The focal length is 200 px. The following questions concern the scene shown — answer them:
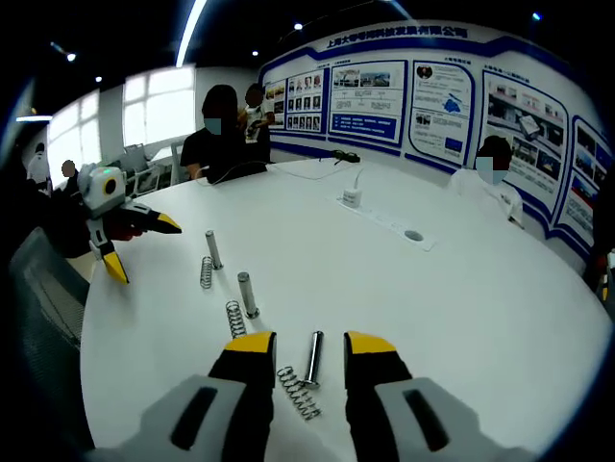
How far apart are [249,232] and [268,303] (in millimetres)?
169

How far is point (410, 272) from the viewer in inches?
10.81

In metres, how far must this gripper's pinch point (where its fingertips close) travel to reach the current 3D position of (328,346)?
0.070

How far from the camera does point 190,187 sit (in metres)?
0.586

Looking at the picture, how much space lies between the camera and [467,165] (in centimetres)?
137.4

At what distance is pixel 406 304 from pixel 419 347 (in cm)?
6.4

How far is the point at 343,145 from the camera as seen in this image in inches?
100.58

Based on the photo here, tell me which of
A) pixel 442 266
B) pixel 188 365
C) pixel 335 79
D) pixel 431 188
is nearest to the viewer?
pixel 188 365

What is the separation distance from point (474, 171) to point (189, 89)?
491.1 centimetres

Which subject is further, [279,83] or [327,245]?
[279,83]

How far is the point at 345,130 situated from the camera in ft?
7.922

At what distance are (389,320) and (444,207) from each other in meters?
0.507

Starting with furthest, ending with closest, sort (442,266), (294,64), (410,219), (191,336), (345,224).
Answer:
1. (294,64)
2. (410,219)
3. (345,224)
4. (442,266)
5. (191,336)

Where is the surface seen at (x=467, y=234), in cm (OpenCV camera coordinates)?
(39.2, -1.0, 39.7)

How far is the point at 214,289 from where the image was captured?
23.2 cm

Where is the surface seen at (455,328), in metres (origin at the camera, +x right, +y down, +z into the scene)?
(0.179, 0.111, 0.184)

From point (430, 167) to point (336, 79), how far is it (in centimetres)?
175.1

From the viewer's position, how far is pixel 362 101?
6.596 ft

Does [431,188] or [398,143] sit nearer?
[431,188]

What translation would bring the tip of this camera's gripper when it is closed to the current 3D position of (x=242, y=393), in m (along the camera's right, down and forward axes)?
(-0.029, -0.006, -0.071)

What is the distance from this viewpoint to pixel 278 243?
328 millimetres

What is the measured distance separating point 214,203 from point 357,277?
390mm

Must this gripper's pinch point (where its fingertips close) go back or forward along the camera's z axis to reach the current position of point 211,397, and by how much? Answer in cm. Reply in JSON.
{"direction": "back", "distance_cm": 7.7}

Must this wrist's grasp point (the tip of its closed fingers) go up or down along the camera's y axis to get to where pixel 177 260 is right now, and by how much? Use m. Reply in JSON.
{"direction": "up", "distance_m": 0.027}

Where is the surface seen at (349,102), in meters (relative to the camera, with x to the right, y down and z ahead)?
(0.500, -1.763, 2.174)

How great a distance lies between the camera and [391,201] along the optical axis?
20.63 inches

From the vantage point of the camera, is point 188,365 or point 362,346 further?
point 188,365
